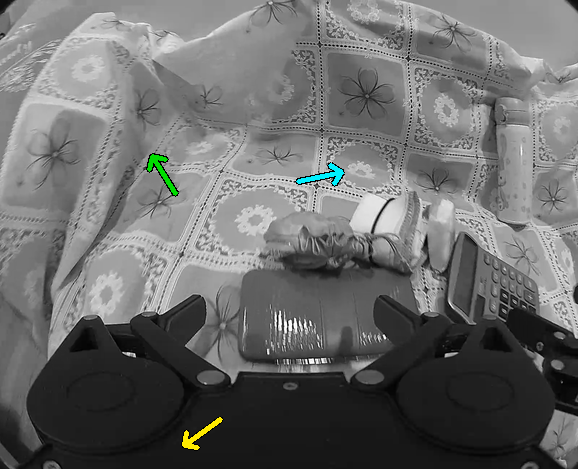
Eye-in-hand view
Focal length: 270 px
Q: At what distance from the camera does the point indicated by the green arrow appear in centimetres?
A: 35.2 cm
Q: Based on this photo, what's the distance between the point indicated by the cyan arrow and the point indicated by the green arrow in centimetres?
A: 28.0 cm
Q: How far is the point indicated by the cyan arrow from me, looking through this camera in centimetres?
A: 36.6 cm
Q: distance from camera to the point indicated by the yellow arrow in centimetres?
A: 3.7 cm
